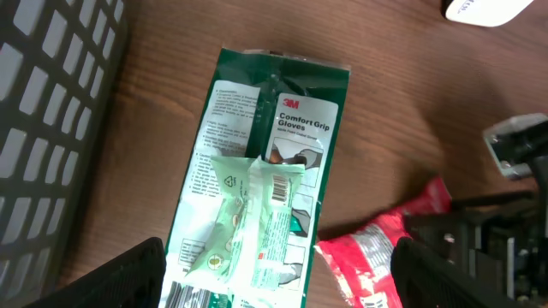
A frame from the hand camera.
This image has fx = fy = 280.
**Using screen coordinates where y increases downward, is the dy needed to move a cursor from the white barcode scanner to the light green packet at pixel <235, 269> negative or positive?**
positive

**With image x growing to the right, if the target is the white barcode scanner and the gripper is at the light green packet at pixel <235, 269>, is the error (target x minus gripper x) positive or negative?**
positive

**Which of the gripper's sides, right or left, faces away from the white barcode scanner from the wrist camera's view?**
left

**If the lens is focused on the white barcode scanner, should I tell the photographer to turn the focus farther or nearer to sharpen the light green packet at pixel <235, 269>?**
nearer

